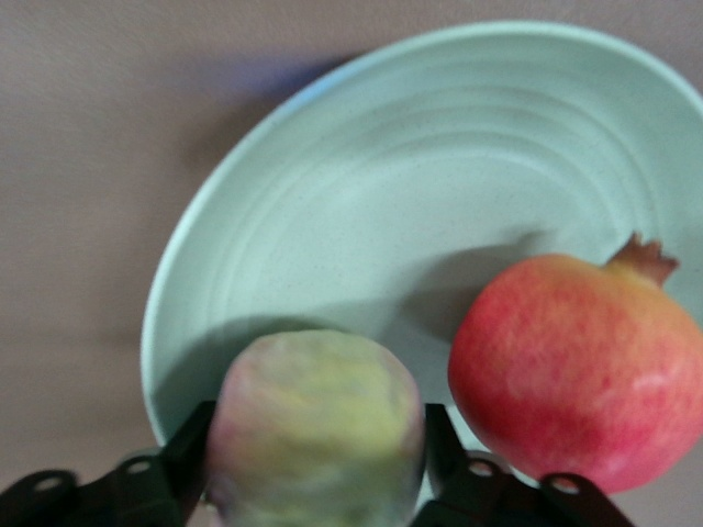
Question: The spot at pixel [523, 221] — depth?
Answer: 16.2 cm

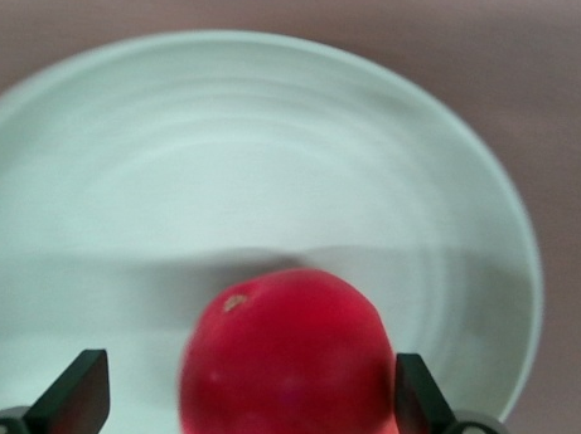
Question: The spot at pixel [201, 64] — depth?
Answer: 15.2 cm

